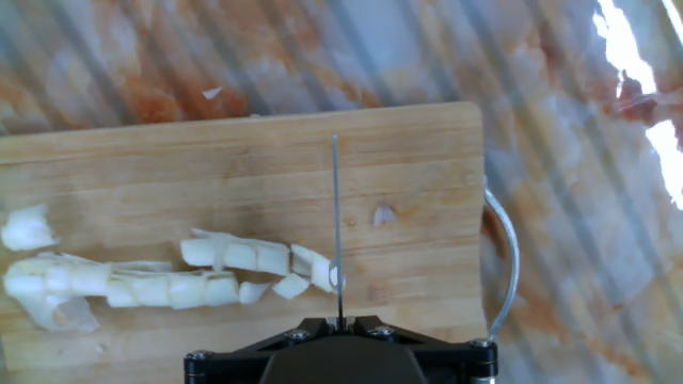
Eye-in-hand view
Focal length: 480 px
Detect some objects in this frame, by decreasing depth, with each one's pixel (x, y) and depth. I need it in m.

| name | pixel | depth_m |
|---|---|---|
| white vegetable piece | [383, 214] | 0.335 |
| wooden cutting board | [411, 177] | 0.333 |
| white vegetable piece | [291, 286] | 0.327 |
| white vegetable piece | [250, 292] | 0.323 |
| white vegetable piece | [149, 267] | 0.319 |
| white vegetable piece | [224, 289] | 0.318 |
| white vegetable piece | [245, 254] | 0.318 |
| white vegetable piece | [186, 291] | 0.314 |
| white vegetable piece | [153, 290] | 0.310 |
| white vegetable piece | [56, 312] | 0.308 |
| white vegetable piece | [120, 293] | 0.307 |
| white vegetable piece | [85, 280] | 0.305 |
| white vegetable piece | [58, 277] | 0.304 |
| white vegetable piece | [15, 286] | 0.303 |
| white vegetable piece | [25, 229] | 0.300 |

